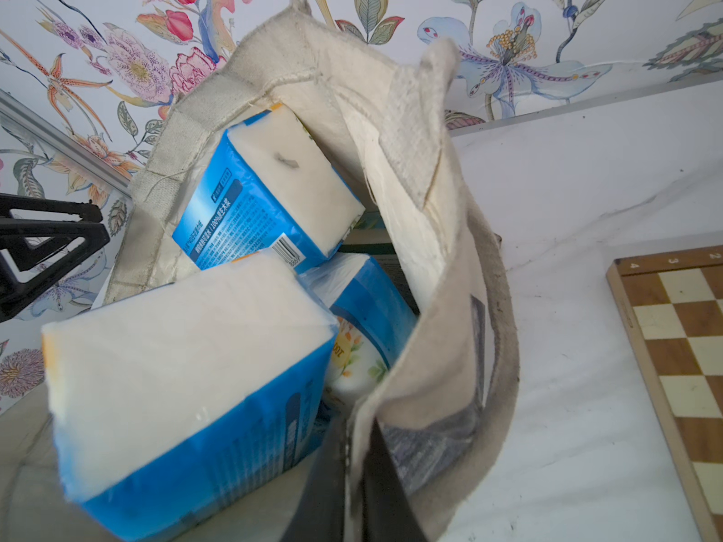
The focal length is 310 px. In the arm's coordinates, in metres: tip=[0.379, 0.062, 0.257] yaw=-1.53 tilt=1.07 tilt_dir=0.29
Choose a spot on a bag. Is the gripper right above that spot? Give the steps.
Bag: pixel (365, 103)
Going straight down, the gripper lands at: (458, 457)
Offset right in the picture ≈ 0.013 m, ignoring height (the point only appears left of the landing spot because of the viewpoint)
Offset up in the picture ≈ 0.127 m
Picture right, in the arm's axes = (cos(yaw), sin(yaw)) = (cos(-1.53), sin(-1.53)) = (0.041, -0.999)
Picture up, in the arm's axes = (-sin(yaw), cos(yaw)) = (0.999, 0.041)
Move = offset right × picture right + offset up × picture up = 0.013 × (0.041, -0.999) + 0.127 × (0.999, 0.041) = (0.127, -0.008) m
Target = tip + move = (0.379, 0.062) + (0.127, -0.008) = (0.506, 0.054) m
Length of the move = √(0.127² + (-0.008)²) = 0.127 m
Lined up (within 0.02 m)? 0.127 ≥ 0.02, so no
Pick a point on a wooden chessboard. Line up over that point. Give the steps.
Wooden chessboard: pixel (707, 303)
Going straight down, the gripper lands at: (458, 457)
Offset right in the picture ≈ 0.206 m
Offset up in the picture ≈ 0.095 m
Picture right, in the arm's axes = (cos(yaw), sin(yaw)) = (cos(-1.53), sin(-1.53)) = (0.041, -0.999)
Picture up, in the arm's axes = (-sin(yaw), cos(yaw)) = (0.999, 0.041)
Move = offset right × picture right + offset up × picture up = 0.206 × (0.041, -0.999) + 0.095 × (0.999, 0.041) = (0.103, -0.202) m
Target = tip + move = (0.379, 0.062) + (0.103, -0.202) = (0.482, -0.140) m
Length of the move = √(0.103² + (-0.202)²) = 0.227 m
Lined up before the move (within 0.02 m)? 0.227 ≥ 0.02, so no
